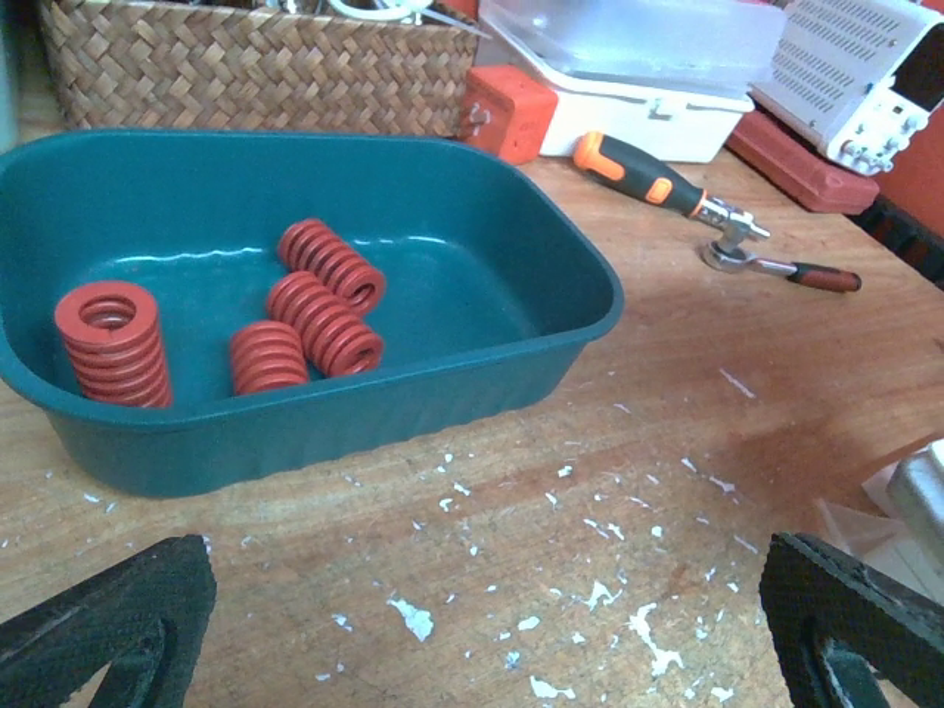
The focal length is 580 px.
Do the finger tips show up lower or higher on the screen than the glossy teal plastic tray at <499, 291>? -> Lower.
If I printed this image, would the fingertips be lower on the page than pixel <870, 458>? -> Yes.
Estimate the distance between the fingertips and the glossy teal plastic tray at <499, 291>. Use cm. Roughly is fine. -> 26 centimeters.
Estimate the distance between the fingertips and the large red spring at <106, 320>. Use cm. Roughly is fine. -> 18 centimeters.
